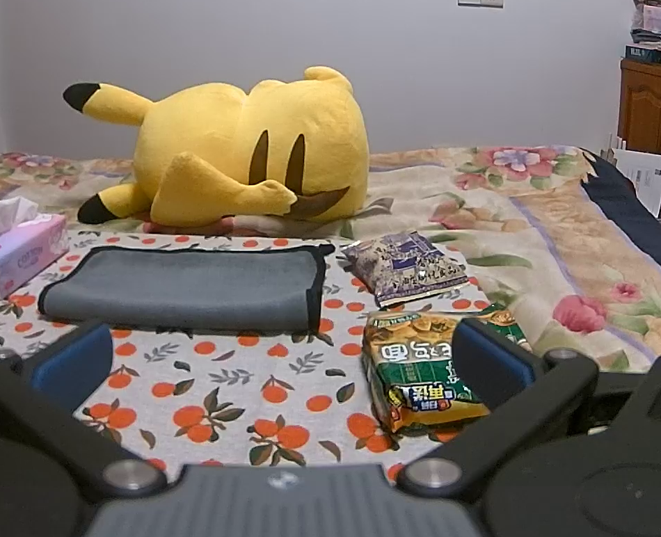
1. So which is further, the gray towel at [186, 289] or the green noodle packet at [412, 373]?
the gray towel
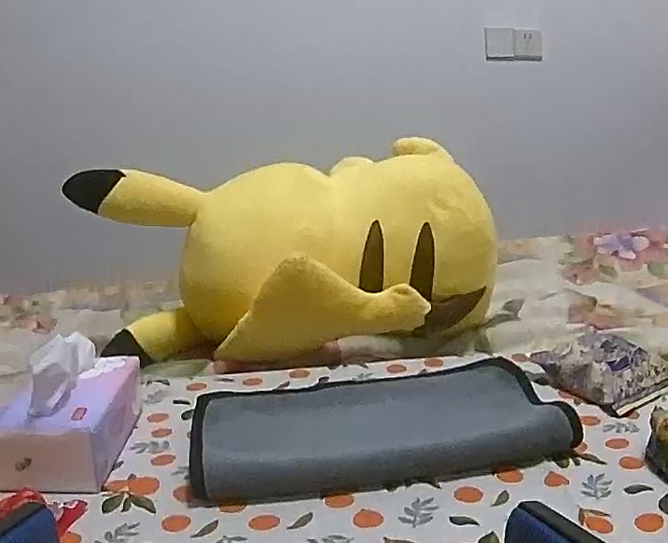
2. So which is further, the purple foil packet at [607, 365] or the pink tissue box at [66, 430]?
the purple foil packet
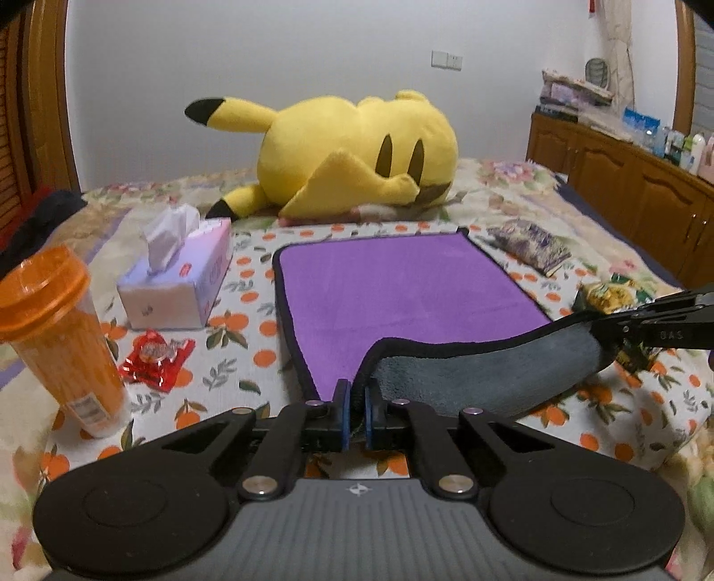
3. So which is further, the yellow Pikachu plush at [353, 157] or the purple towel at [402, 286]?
the yellow Pikachu plush
